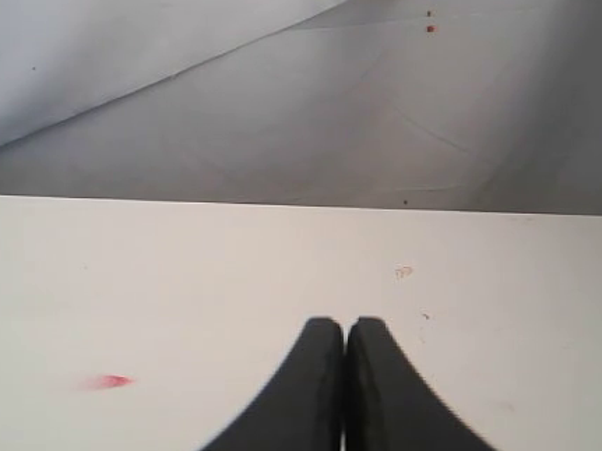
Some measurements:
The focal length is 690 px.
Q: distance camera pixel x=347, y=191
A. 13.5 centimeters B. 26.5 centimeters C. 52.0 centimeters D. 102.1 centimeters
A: D. 102.1 centimeters
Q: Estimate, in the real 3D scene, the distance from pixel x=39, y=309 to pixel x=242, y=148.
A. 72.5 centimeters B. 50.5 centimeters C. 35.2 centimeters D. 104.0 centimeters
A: B. 50.5 centimeters
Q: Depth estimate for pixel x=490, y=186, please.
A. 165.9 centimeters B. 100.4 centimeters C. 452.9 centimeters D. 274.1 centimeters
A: B. 100.4 centimeters
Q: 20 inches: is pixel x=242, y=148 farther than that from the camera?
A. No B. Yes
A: B. Yes
